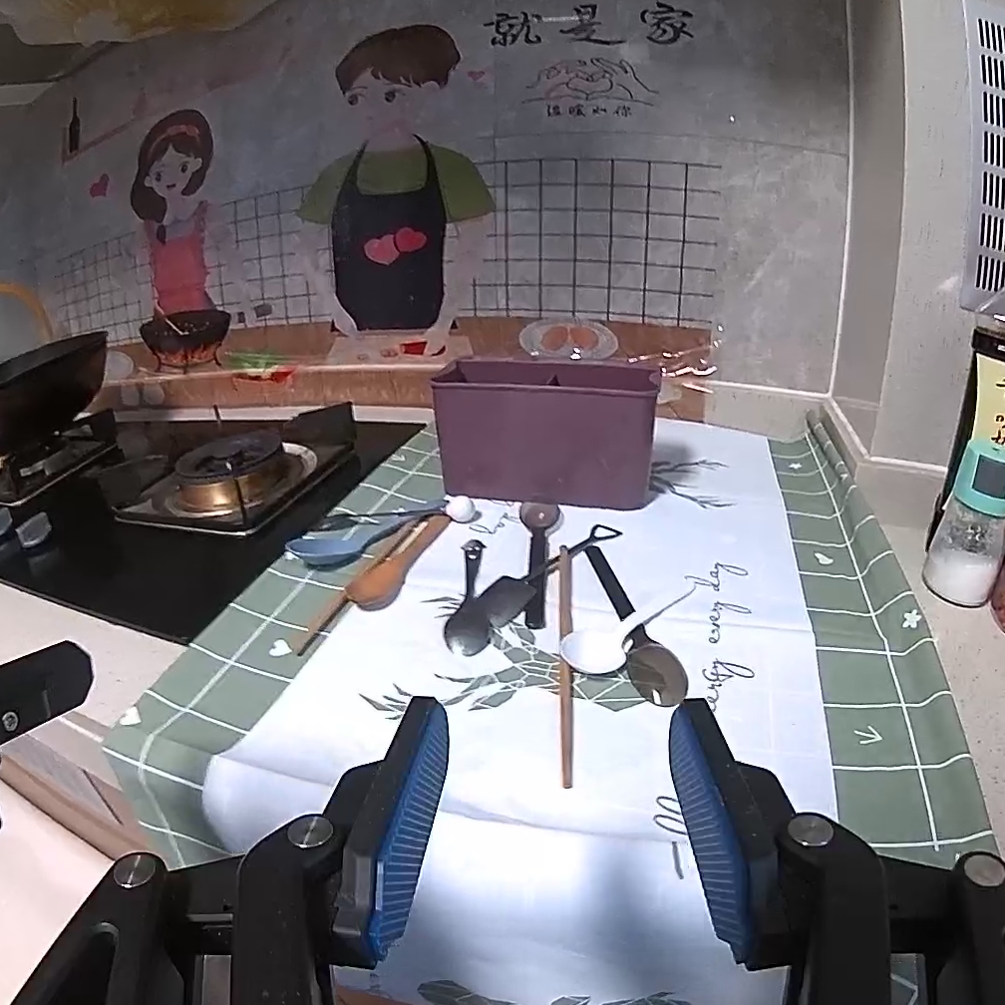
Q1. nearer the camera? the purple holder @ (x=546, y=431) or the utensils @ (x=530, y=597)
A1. The utensils, by the look of it.

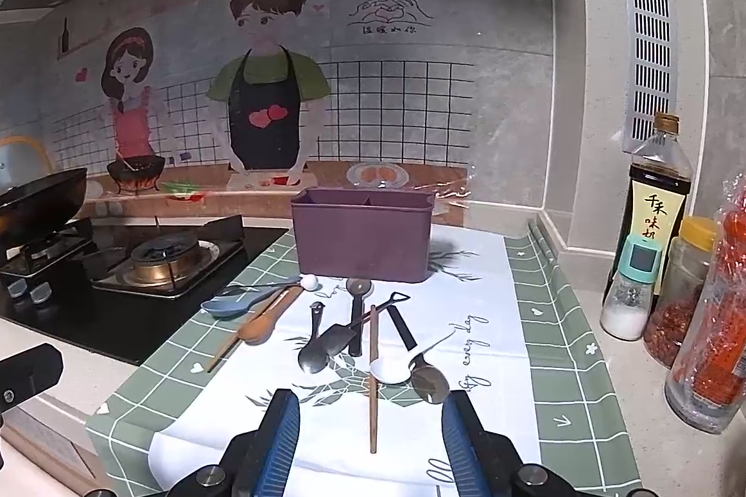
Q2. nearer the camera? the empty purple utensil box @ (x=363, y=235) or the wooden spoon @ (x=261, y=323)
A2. The wooden spoon, by the look of it.

